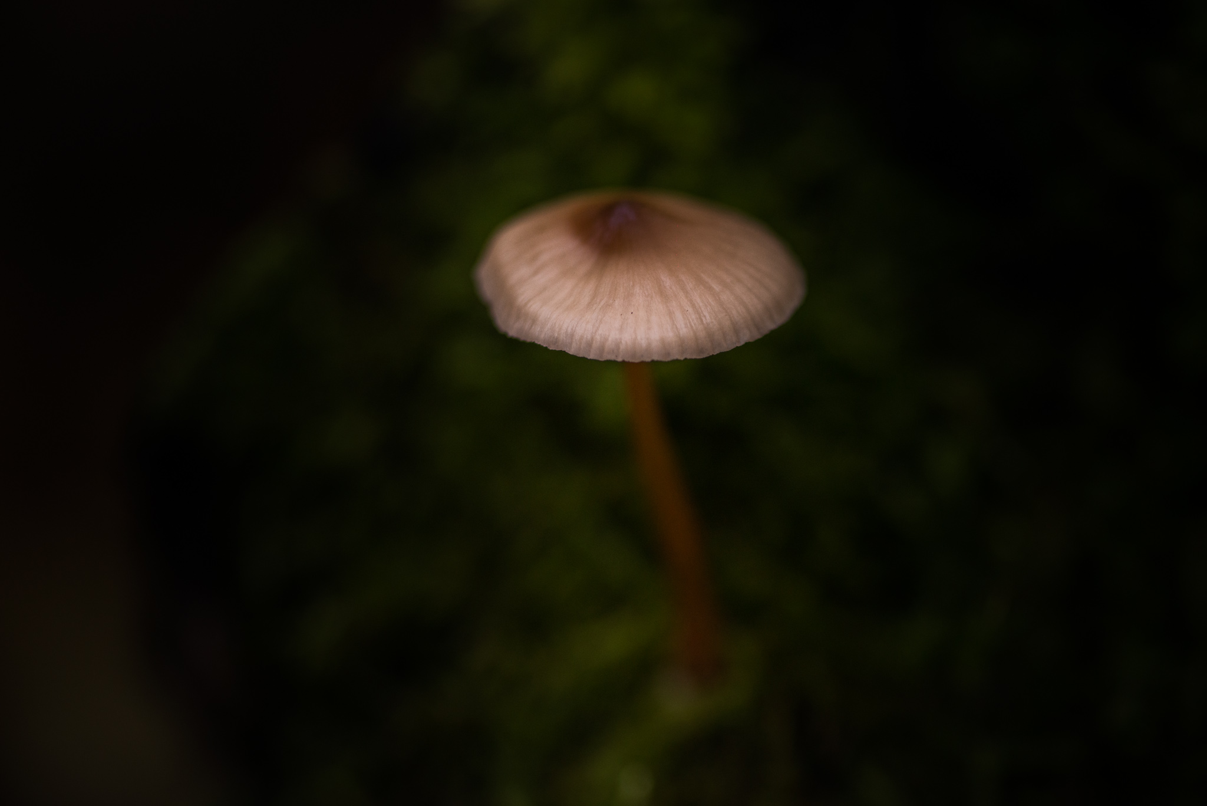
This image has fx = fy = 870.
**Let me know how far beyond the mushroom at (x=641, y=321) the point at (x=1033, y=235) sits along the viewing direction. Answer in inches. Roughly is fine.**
1 inch

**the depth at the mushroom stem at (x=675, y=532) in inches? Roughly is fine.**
2 inches

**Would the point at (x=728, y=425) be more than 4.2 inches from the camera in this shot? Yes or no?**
No

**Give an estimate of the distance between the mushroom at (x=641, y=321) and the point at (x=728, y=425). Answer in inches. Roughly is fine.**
1 inch

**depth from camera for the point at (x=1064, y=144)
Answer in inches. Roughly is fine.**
3 inches

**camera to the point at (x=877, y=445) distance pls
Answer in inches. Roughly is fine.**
3 inches

